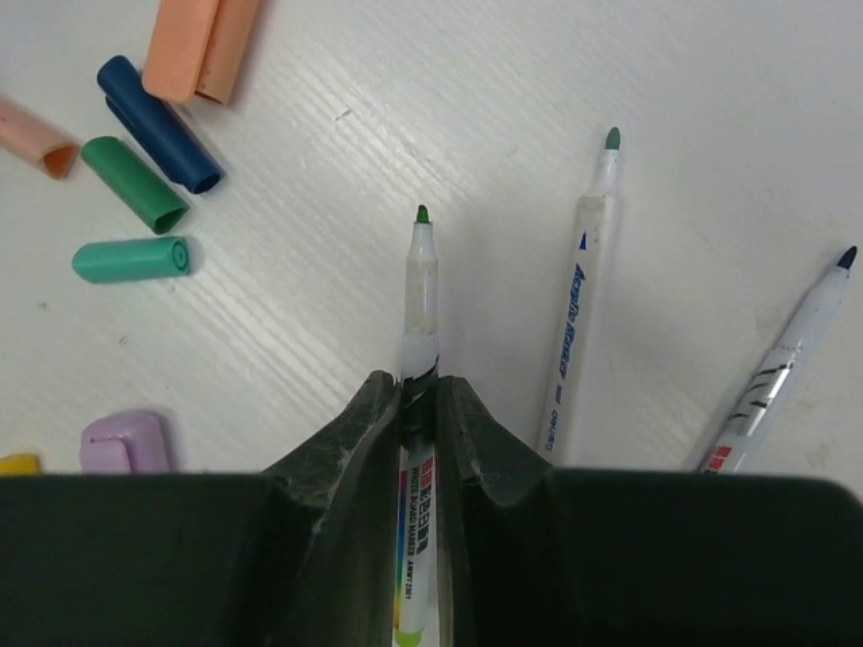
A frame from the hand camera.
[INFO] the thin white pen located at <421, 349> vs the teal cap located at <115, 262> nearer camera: The thin white pen
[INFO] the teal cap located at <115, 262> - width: 1 centimetre
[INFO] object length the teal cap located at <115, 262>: 3 centimetres
